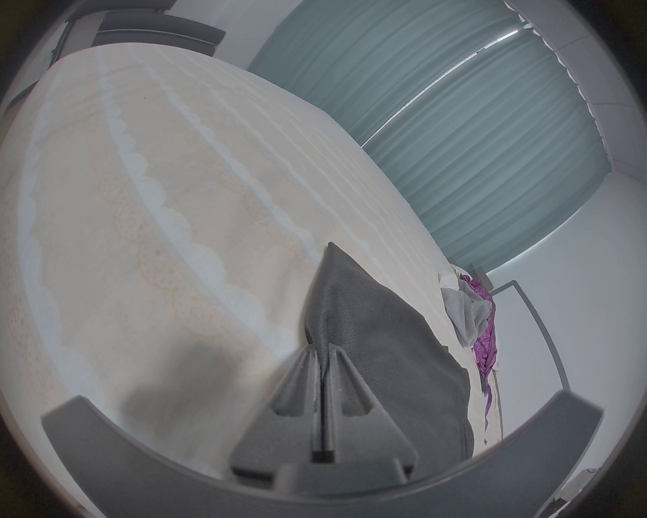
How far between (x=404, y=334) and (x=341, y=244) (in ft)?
0.357

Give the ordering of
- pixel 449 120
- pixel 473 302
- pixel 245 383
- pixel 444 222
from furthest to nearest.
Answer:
pixel 444 222 > pixel 449 120 > pixel 473 302 > pixel 245 383

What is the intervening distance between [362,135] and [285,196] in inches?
60.49

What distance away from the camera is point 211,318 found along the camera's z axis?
0.068 m

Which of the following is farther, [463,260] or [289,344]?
[463,260]

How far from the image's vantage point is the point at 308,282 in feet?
0.394

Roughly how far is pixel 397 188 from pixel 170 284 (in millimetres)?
1625

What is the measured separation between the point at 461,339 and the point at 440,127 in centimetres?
151.7

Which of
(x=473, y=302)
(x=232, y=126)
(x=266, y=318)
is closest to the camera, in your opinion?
(x=266, y=318)

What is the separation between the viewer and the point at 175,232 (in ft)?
0.241

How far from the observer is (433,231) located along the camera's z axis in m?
1.440

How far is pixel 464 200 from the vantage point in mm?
1196

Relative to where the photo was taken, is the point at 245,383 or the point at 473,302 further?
the point at 473,302

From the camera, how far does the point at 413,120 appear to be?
106.6 cm

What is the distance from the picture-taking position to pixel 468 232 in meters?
1.307

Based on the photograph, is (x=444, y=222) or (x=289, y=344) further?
(x=444, y=222)

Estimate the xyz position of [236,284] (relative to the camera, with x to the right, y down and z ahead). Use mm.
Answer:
(-45, 13, 85)

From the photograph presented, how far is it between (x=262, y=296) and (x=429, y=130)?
1.668m

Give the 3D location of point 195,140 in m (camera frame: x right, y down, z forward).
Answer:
(-0.109, -0.101, 0.110)

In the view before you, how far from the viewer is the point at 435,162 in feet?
3.801

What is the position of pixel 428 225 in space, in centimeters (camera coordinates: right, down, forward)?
(95.4, -31.5, 143.1)

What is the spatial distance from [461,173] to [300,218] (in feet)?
5.367

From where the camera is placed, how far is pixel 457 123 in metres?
0.931
